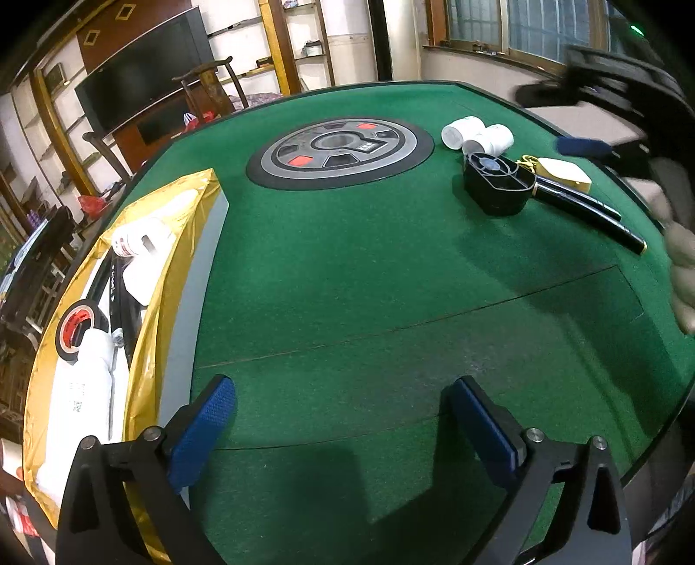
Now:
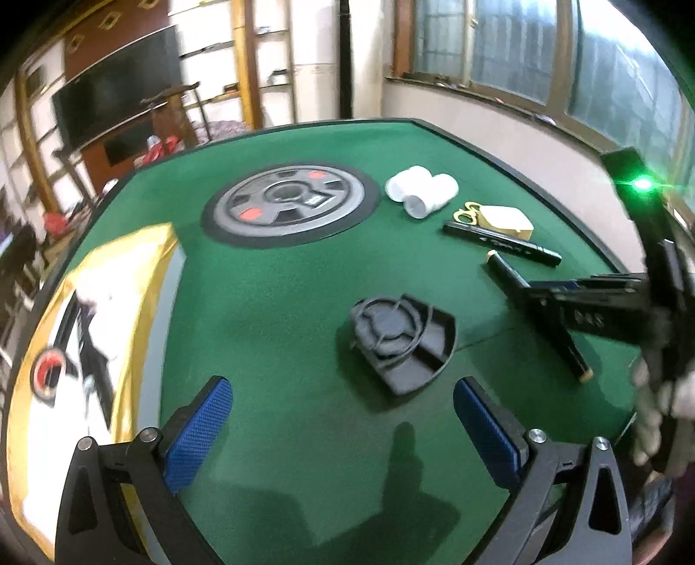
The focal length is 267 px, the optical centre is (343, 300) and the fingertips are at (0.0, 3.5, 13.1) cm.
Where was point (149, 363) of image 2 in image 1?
[184, 303]
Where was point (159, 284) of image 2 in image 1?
[200, 226]
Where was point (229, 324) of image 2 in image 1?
[274, 260]
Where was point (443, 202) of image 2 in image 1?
[501, 149]
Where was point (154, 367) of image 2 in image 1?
[193, 305]
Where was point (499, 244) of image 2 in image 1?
[560, 193]
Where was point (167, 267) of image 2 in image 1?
[209, 212]
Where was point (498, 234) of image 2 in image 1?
[558, 183]
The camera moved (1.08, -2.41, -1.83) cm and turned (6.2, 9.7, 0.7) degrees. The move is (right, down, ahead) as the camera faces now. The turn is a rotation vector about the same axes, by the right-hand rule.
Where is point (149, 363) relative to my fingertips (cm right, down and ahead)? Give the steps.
In image 1: (184, 303)
Lens distortion: too large to triangulate
Depth ≈ 13.8 cm
Right of the camera ≈ -12.7 cm
Down from the camera ≈ 4.2 cm
Offset = (right, down, depth) − fingertips = (-12.7, 4.2, 13.8) − (0.0, 3.5, 13.1) = (-12.7, 0.7, 0.7) cm
Would the fingertips close on that exact spot? no
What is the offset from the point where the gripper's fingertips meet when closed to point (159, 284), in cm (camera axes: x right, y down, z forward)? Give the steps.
In image 1: (200, 226)
Lens distortion: too large to triangulate
Depth ≈ 17.2 cm
Right of the camera ≈ -14.3 cm
Down from the camera ≈ -1.2 cm
Offset = (right, down, depth) − fingertips = (-14.3, -1.2, 17.2) − (0.0, 3.5, 13.1) = (-14.3, -4.7, 4.1) cm
Would the fingertips close on that exact spot? no
